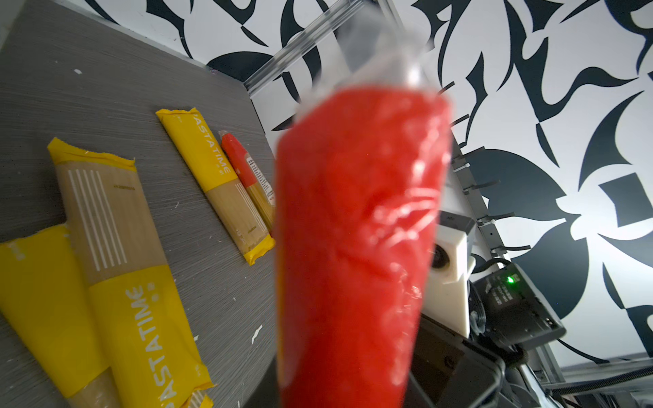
Input: Can you confirm whether the top yellow pack located at (187, 128) is narrower than 40 mm? Reply YES or NO.
Output: NO
Input: Toward the top yellow pack located at (187, 128): does the yellow PASTATIME pack located at (160, 370) go closer to the camera or farther from the camera?
Output: farther
Input: left or right: which way must the top yellow pack located at (187, 128) shift to be centred horizontally in the frame?
Output: right
Input: Looking at the frame, which way is the yellow PASTATIME pack located at (160, 370) from the top yellow pack located at (187, 128), up or down?
Output: down
Input: answer left or right: which way must the yellow PASTATIME pack located at (160, 370) move to be horizontally centred in the image?
Output: right
